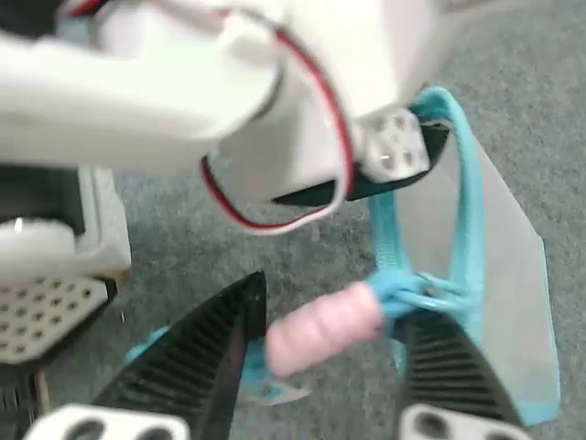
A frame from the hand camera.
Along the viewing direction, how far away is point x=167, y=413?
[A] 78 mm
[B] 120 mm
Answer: [A]
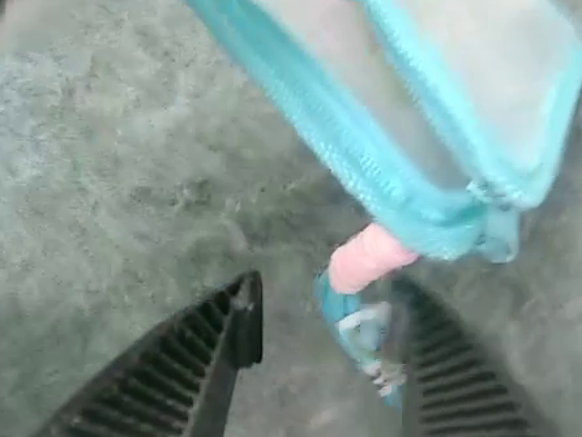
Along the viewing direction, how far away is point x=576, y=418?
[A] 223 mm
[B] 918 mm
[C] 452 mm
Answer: [A]
